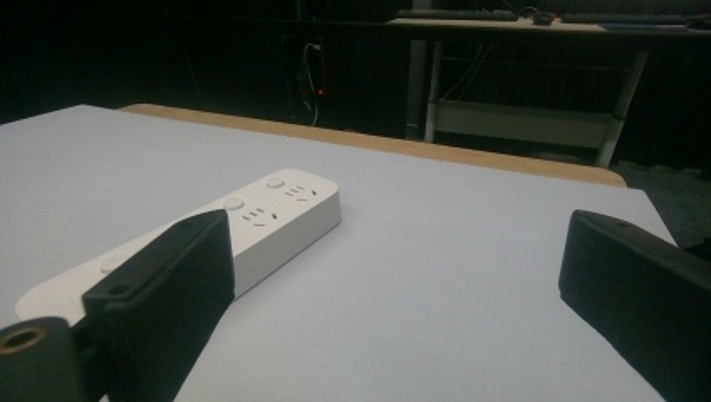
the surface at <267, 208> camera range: 27 centimeters
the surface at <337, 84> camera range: 220 centimeters
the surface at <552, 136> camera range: 172 centimeters
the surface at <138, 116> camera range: 57 centimeters
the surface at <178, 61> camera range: 141 centimeters
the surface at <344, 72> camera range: 216 centimeters
